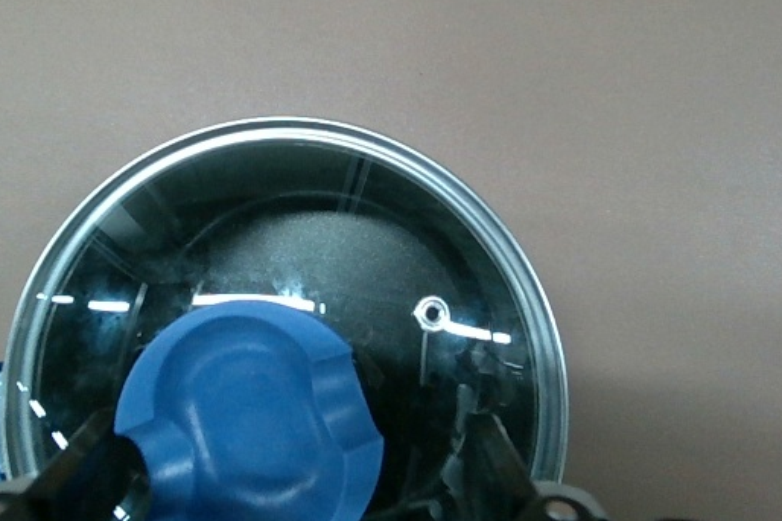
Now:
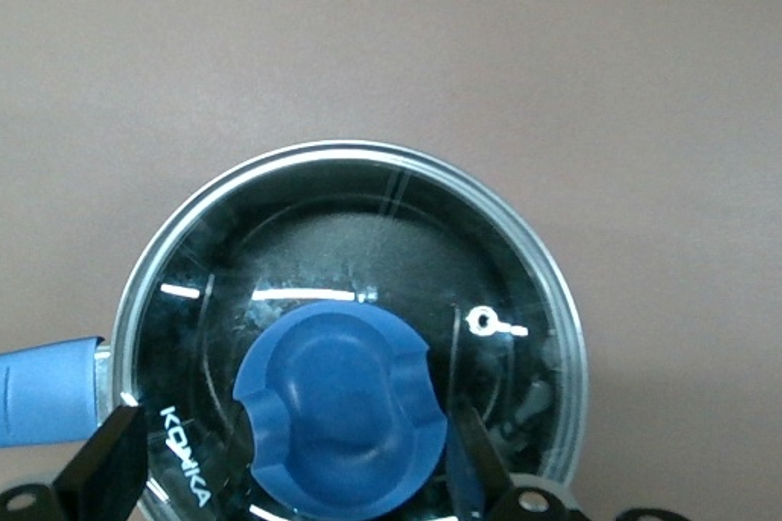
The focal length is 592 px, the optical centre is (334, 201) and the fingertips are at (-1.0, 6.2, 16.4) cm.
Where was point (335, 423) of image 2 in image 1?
[251, 452]
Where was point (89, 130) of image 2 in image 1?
[22, 131]
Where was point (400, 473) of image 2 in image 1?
[330, 509]
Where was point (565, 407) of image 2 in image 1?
[543, 413]
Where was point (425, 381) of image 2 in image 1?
[355, 392]
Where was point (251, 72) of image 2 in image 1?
[199, 59]
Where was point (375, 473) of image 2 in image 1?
[301, 512]
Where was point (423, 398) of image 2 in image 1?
[353, 413]
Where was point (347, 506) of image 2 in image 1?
out of view
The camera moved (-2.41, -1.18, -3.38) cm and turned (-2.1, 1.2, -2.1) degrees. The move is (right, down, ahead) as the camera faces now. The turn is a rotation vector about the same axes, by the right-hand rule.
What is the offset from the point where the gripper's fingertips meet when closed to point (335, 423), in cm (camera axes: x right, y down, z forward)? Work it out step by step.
Same point in image 1: (251, 452)
Lens distortion: small
With the camera's turn undone = (251, 452) rotated by (2.1, -1.2, 2.1) degrees = (231, 424)
Parallax in x = 231 - 335 = -104 px
Pixels from centre = 231 - 334 = -103 px
Depth = (focal length * move right - pixels from centre * move ahead) / parallax = (592 * (-2.41) - (-103) * (-3.38)) / (-104) = (-1426.72 - 348.14) / (-104) = -1774.86 / (-104) = 17.1 cm
Right of the camera = (x - centre x) * depth / focal length = (335 - 334) * 17.1 / 592 = 0.0 cm
Down from the camera = (y - centre y) * depth / focal length = (423 - 201) * 17.1 / 592 = 6.4 cm
Offset = (right, down, depth) - fingertips = (0.0, 6.4, 17.1) - (-1.0, 6.2, 16.4) = (1.0, 0.2, 0.7) cm
Between the fingers? maybe
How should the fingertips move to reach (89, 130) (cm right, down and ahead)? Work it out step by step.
Same point in image 1: (22, 131)
Lens distortion: small
With the camera's turn undone = (22, 131) rotated by (2.1, -1.2, 2.1) degrees = (7, 96)
Parallax in x = 7 - 89 = -82 px
Pixels from centre = 7 - 334 = -327 px
Depth = (focal length * move right - pixels from centre * move ahead) / parallax = (592 * (-2.41) - (-327) * (-3.38)) / (-82) = (-1426.72 - 1105.26) / (-82) = -2531.98 / (-82) = 30.9 cm
Right of the camera: about -13.0 cm
Down from the camera: about -3.8 cm
Offset = (right, down, depth) - fingertips = (-13.0, -3.8, 30.9) - (-1.0, 6.2, 16.4) = (-12.0, -10.0, 14.5) cm
Between the fingers? no
